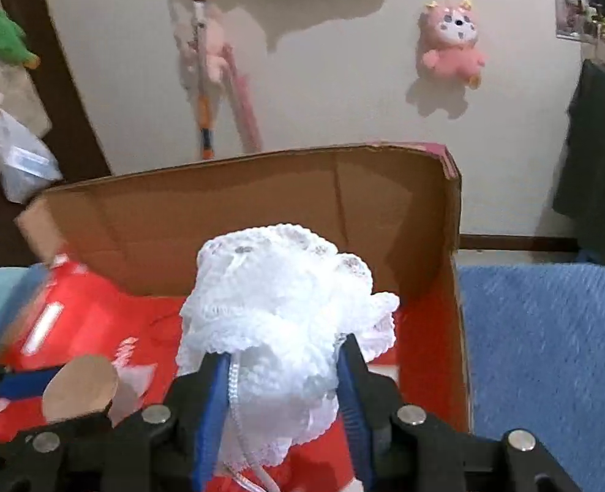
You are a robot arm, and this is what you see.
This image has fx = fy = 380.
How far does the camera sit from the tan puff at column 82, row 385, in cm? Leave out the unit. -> 18.4
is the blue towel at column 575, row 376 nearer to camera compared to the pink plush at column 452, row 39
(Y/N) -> Y
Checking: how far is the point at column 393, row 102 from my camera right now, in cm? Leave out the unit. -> 107.2
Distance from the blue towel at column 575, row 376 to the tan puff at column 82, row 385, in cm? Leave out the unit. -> 33.6
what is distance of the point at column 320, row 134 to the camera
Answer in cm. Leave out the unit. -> 120.4
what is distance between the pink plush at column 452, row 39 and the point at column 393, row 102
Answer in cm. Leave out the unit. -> 29.9
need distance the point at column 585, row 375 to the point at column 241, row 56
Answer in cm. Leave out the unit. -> 117.5
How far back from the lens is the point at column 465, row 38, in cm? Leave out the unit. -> 80.5
